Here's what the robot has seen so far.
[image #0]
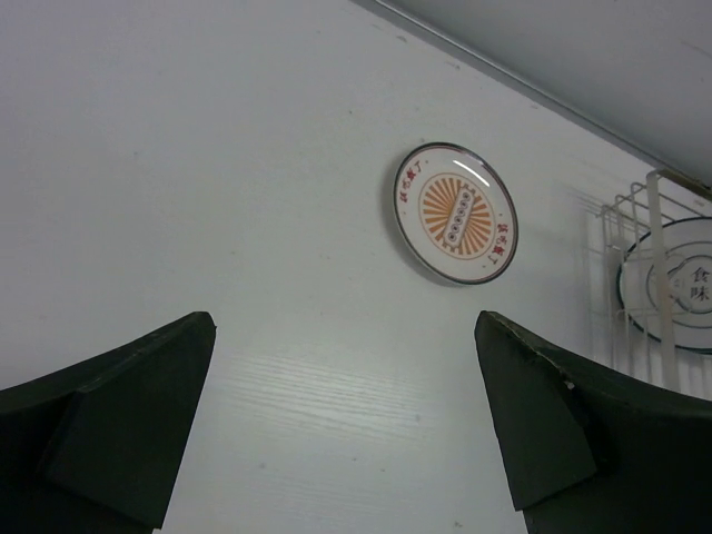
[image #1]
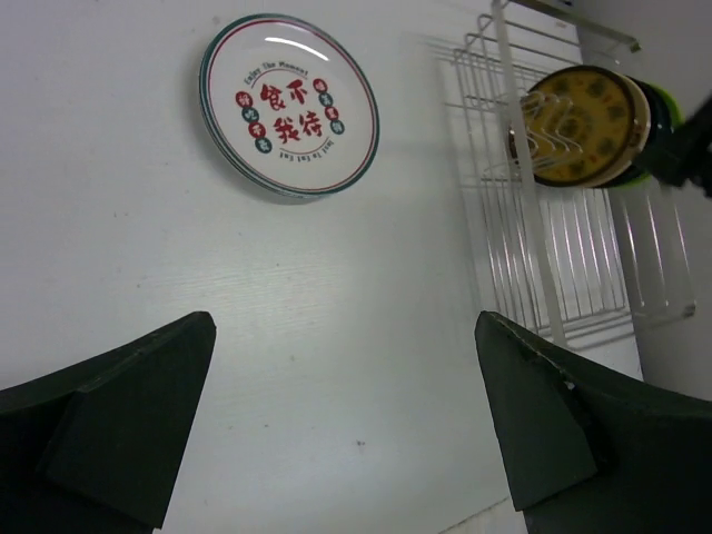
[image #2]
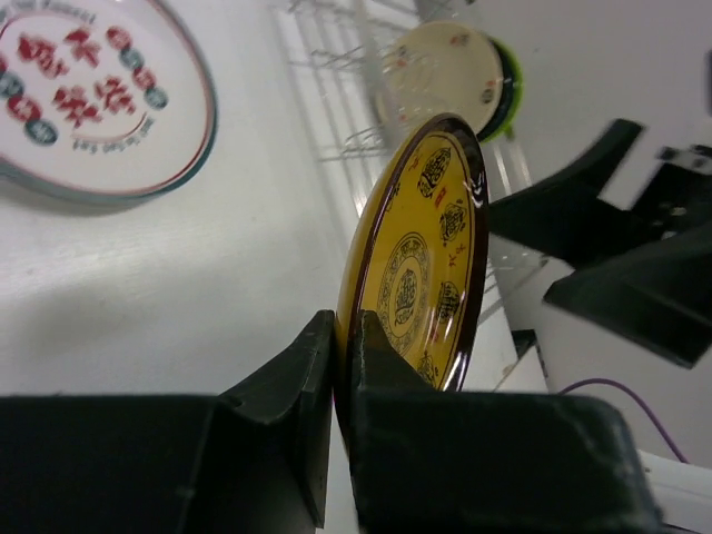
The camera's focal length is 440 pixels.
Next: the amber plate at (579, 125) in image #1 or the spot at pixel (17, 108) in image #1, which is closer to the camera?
the spot at pixel (17, 108) in image #1
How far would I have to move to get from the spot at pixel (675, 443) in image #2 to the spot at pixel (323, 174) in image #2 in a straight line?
73.0cm
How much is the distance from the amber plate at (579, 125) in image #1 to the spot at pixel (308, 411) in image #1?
46.9cm
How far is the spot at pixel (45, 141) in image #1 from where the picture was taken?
31.5cm
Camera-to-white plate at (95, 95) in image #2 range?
28.0cm
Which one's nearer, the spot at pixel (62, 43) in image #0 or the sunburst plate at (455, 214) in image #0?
the spot at pixel (62, 43) in image #0
